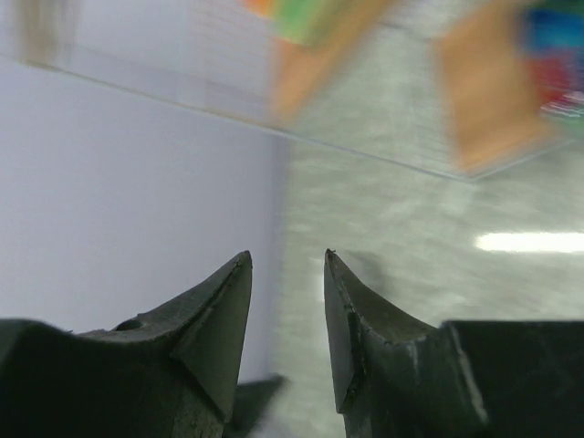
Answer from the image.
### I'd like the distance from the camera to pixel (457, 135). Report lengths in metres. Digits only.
0.418

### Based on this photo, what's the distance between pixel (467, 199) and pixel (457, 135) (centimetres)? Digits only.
7.6

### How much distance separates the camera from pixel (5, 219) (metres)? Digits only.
0.613

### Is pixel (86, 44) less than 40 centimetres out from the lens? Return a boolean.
False

